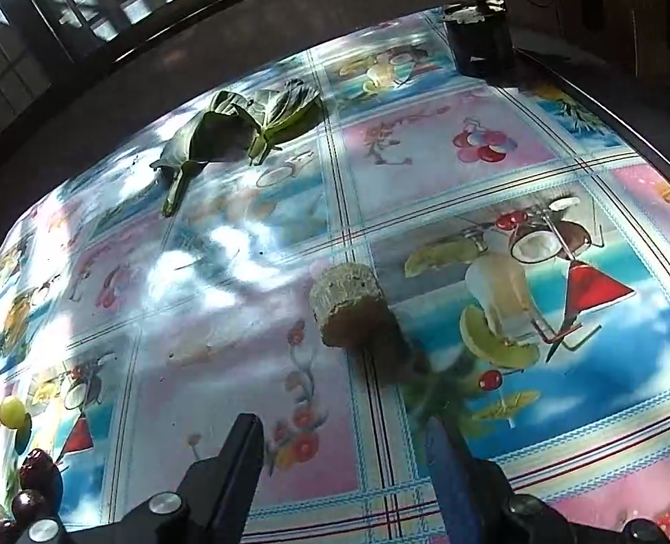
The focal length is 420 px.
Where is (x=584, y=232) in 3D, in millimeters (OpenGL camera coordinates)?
(119, 22, -178)

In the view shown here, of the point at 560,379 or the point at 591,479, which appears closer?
the point at 591,479

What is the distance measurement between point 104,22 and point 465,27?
1317mm

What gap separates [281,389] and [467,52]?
1.002ft

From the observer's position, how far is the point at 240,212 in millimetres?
301

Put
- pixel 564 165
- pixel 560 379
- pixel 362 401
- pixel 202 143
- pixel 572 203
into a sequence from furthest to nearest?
1. pixel 202 143
2. pixel 564 165
3. pixel 572 203
4. pixel 362 401
5. pixel 560 379

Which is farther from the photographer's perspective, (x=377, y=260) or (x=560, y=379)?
(x=377, y=260)

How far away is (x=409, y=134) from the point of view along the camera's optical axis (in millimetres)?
292

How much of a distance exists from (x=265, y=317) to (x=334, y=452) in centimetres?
8.7

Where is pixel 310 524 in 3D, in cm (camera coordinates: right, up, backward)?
(-0.9, -9.3, -13.6)

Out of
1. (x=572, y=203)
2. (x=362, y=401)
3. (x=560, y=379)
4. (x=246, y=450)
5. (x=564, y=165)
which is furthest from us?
(x=564, y=165)

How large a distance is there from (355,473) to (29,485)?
203 millimetres

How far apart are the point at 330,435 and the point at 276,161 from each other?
240mm

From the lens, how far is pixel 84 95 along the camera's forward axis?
1.10 metres

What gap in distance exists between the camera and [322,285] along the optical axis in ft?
0.58

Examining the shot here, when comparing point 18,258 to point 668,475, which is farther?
point 18,258

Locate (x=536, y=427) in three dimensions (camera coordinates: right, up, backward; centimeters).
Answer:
(7.1, -5.3, -13.0)

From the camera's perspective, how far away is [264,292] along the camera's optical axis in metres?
0.23

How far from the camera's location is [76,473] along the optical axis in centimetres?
19.2

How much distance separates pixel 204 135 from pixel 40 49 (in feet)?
4.19

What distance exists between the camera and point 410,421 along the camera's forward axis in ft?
0.49

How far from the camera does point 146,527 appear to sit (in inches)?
2.46

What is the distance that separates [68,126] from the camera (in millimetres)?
1141
